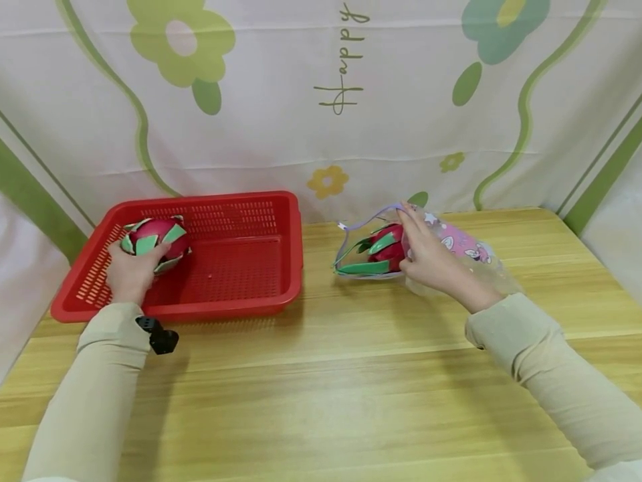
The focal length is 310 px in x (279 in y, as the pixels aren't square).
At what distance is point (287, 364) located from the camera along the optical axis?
0.46 metres

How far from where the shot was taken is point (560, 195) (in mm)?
675

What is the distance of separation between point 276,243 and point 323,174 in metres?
0.18

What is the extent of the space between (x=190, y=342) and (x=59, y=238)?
1.160 feet

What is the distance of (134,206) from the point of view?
1.864 feet

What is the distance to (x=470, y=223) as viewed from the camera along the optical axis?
65.2 cm

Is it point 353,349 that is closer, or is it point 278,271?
point 353,349

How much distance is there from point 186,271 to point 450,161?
551 mm

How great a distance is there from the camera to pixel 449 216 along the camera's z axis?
0.67m

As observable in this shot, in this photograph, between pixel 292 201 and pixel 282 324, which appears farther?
pixel 292 201

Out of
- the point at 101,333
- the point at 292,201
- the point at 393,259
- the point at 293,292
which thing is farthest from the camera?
the point at 292,201

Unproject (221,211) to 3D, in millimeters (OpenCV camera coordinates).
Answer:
(-202, -67, 625)

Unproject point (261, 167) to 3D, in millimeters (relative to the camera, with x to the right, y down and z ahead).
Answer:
(-105, -143, 547)

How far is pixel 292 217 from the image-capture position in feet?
1.76

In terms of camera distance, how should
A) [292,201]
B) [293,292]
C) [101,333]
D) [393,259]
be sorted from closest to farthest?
[101,333] < [293,292] < [393,259] < [292,201]

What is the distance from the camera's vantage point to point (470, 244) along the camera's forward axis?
51.2cm

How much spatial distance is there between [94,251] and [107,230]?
5.2 centimetres

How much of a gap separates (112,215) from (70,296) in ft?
0.57

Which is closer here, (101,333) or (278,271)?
(101,333)

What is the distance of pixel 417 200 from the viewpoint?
651 mm

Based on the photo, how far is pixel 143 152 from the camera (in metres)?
0.52

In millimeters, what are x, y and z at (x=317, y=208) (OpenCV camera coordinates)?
(-8, -75, 637)

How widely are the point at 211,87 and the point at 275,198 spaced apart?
0.22m
